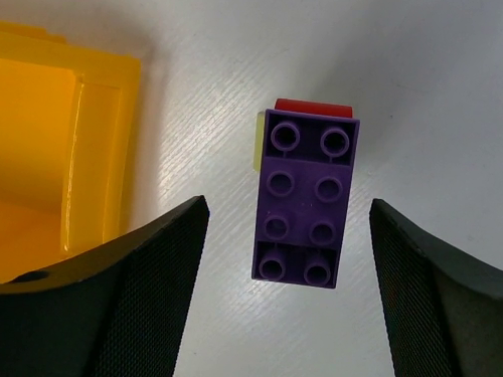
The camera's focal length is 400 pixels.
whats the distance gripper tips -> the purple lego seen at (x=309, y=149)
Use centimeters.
Approximately 2.9 cm.
